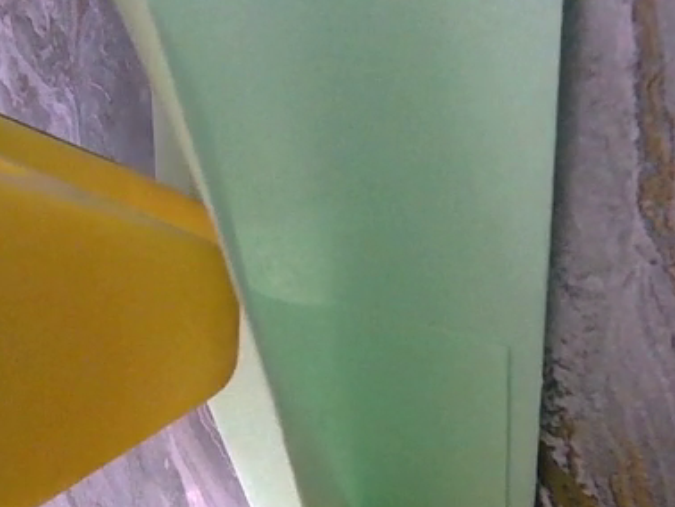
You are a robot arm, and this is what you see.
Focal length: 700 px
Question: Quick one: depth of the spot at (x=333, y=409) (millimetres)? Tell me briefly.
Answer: Seen from the camera, the spot at (x=333, y=409) lies at a depth of 100 mm.

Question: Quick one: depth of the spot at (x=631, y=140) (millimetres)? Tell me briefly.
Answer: Seen from the camera, the spot at (x=631, y=140) lies at a depth of 68 mm.

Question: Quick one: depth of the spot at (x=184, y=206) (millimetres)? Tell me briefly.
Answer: Seen from the camera, the spot at (x=184, y=206) lies at a depth of 124 mm.

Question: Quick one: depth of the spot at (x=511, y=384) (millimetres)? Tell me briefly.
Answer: Seen from the camera, the spot at (x=511, y=384) lies at a depth of 80 mm.

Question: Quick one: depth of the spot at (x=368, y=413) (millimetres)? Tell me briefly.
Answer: Seen from the camera, the spot at (x=368, y=413) lies at a depth of 95 mm.

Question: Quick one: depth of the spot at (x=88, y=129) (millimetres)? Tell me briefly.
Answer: Seen from the camera, the spot at (x=88, y=129) lies at a depth of 174 mm.

